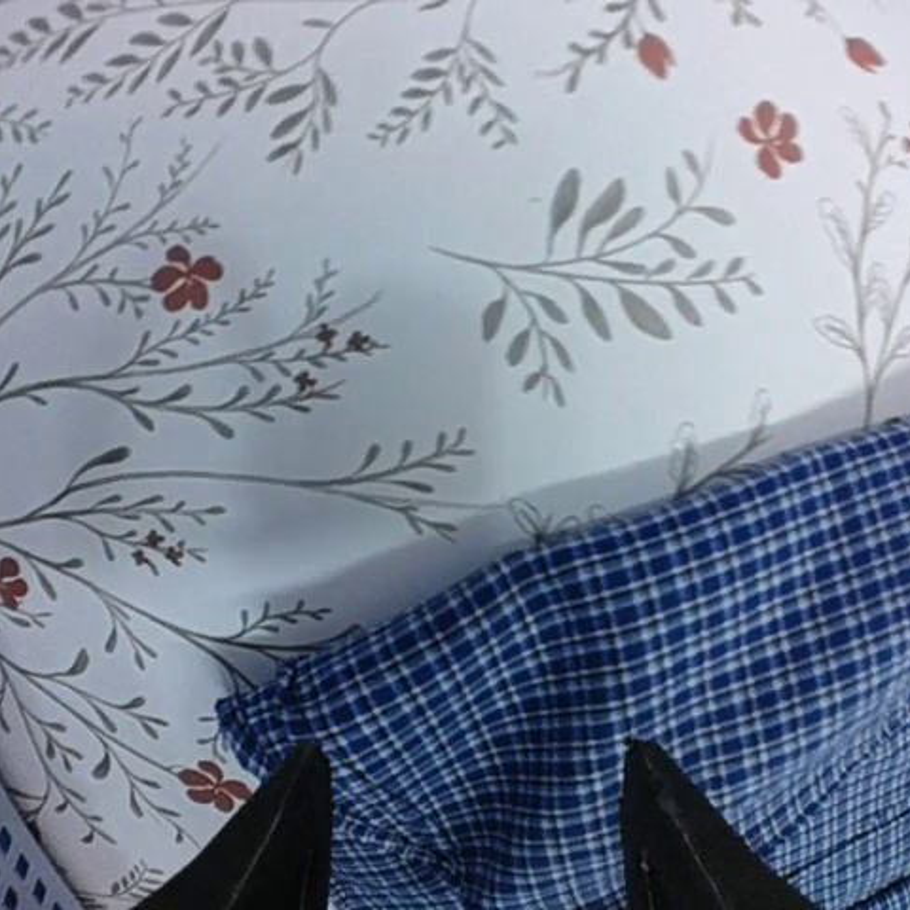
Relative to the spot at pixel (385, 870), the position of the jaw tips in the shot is higher.
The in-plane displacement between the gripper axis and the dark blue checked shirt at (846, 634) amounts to 7.6cm right and 0.3cm up.
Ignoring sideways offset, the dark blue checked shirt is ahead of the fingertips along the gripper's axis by 2.5cm.
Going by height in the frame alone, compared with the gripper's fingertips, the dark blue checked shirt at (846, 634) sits higher.
